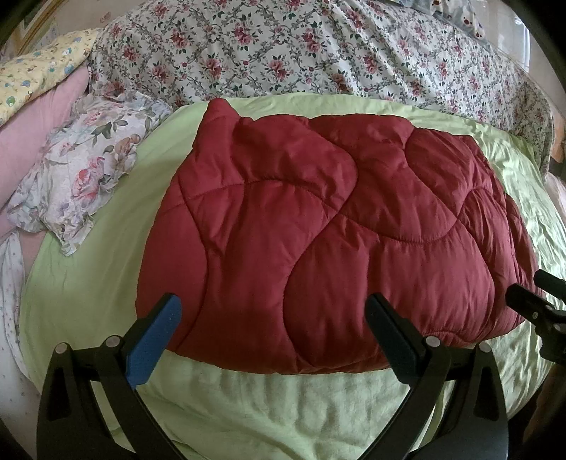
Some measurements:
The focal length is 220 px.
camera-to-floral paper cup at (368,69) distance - Not in the image
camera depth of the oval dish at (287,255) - Not in this picture
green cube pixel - Not found
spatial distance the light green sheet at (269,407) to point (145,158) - 18.7 inches
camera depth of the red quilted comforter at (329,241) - 6.3 inches
